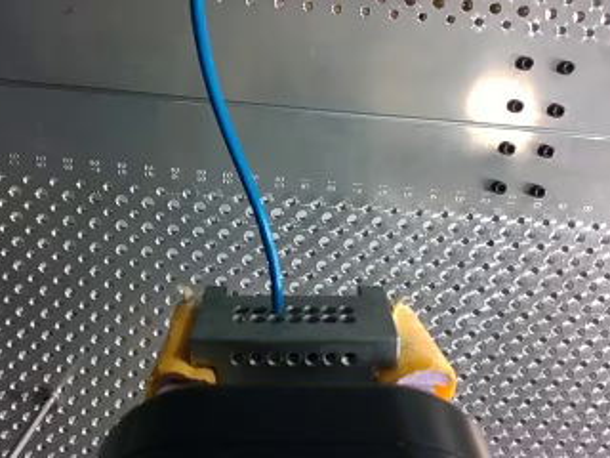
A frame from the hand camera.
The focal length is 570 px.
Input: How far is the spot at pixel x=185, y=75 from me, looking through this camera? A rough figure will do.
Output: About 16 inches from the camera.
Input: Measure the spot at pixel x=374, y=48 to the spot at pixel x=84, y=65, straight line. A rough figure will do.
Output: The distance is about 8 inches.
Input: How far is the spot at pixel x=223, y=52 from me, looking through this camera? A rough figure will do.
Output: Maybe 16 inches.
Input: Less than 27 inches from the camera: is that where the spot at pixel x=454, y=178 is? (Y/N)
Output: Y
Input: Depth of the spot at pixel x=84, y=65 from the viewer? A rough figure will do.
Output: Estimated at 16 inches.
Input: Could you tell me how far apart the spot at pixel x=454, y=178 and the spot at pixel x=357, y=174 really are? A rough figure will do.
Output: Best guess: 3 inches.
